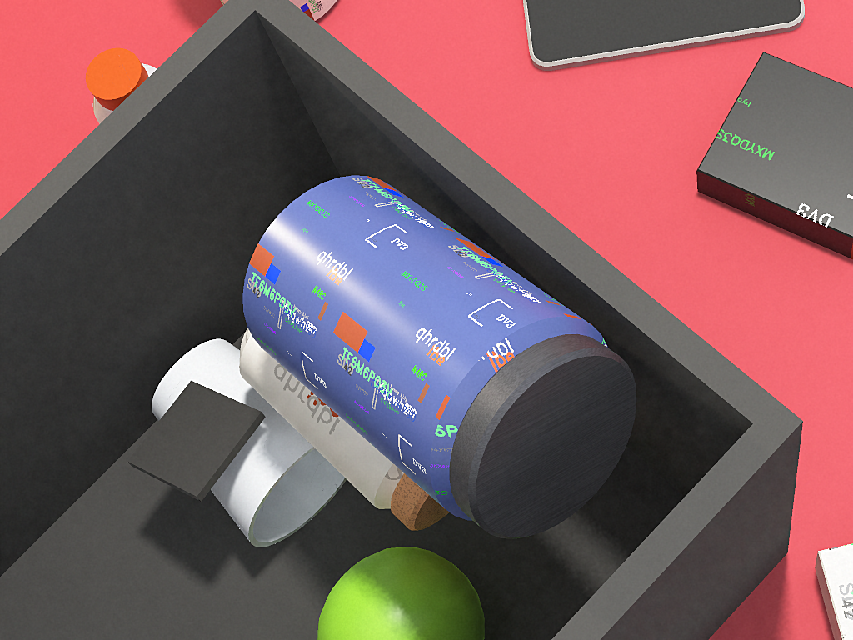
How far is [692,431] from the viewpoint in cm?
70.5

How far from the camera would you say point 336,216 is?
2.202 feet

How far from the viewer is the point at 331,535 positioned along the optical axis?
2.814 feet

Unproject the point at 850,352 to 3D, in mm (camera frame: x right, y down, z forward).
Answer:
(212, 16, 847)

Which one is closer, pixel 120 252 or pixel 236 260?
pixel 120 252

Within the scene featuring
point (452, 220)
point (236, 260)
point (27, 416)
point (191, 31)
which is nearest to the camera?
point (452, 220)

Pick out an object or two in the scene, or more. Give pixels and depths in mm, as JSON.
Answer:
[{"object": "jar", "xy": [440, 356], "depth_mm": 609}]

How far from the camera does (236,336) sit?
2.959 feet

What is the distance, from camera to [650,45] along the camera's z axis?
91.8cm

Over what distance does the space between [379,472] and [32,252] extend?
176mm

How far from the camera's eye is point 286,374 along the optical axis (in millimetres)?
758

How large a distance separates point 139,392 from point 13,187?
17.6 centimetres

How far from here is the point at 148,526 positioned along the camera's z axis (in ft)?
2.876

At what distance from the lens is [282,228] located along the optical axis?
678 mm

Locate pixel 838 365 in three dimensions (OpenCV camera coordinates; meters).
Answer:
(0.206, 0.023, 0.846)

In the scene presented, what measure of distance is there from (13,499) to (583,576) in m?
0.284

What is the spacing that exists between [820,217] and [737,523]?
0.796ft

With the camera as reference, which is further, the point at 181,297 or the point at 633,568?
the point at 181,297
